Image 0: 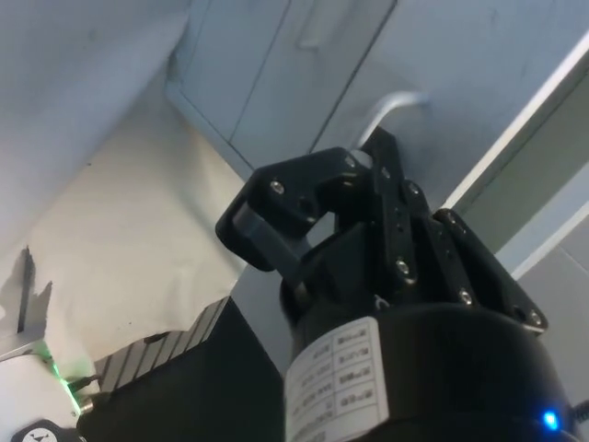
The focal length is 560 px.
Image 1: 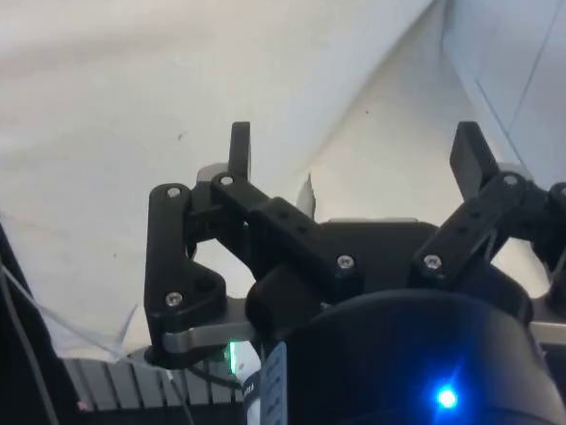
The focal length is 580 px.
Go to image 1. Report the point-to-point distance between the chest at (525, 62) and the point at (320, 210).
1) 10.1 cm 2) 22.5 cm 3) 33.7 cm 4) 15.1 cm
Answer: 3
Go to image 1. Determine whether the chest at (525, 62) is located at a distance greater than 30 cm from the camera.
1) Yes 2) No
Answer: 1
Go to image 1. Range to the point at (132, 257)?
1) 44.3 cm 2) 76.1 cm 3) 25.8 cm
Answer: 2
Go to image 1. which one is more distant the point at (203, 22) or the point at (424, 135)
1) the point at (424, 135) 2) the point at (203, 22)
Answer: 1
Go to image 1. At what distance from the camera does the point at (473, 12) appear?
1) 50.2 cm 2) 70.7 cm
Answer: 1
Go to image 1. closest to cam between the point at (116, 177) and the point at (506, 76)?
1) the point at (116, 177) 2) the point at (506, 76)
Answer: 2
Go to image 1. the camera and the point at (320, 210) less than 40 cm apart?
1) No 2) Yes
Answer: 1
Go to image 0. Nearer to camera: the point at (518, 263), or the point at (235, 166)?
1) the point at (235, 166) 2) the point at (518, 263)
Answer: 2
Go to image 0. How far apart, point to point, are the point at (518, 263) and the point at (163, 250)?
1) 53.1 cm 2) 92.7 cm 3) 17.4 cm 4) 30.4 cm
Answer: 1
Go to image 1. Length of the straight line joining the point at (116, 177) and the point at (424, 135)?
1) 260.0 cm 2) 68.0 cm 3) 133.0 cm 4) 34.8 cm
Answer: 4
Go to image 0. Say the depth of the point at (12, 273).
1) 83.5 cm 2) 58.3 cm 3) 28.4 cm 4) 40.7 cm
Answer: 2
